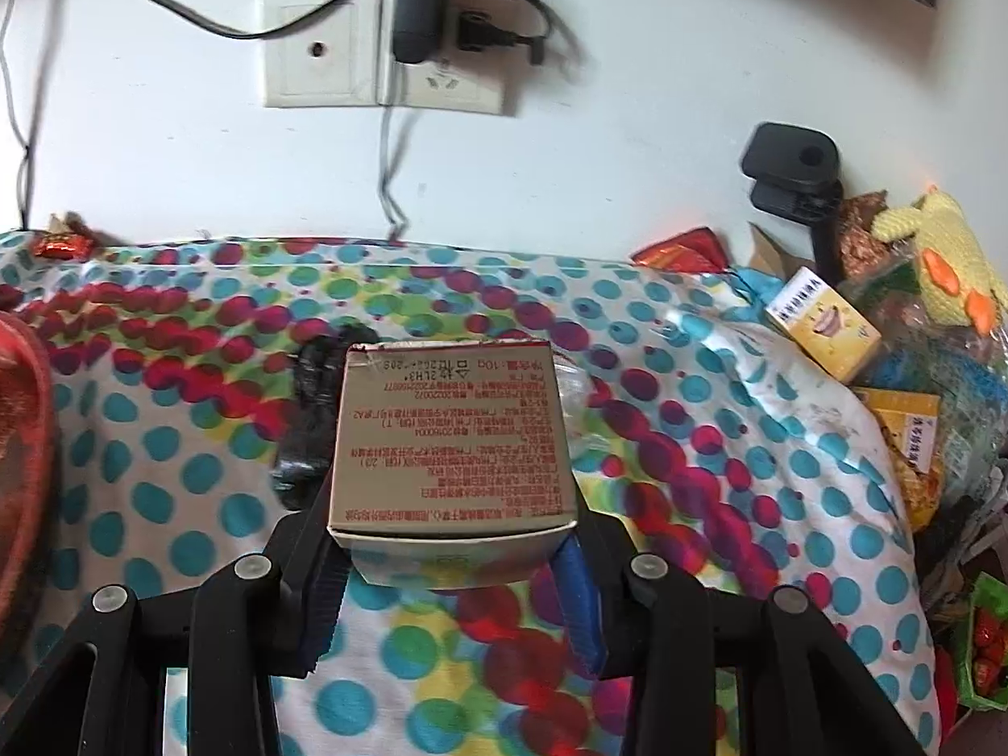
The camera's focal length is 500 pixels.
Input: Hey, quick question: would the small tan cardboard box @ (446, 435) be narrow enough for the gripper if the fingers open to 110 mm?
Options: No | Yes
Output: Yes
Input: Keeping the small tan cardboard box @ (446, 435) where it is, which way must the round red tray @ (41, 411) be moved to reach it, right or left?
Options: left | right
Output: right
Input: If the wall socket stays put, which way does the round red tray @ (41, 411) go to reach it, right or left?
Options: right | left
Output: right
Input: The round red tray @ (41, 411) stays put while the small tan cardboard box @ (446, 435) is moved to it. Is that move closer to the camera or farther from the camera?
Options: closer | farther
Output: farther
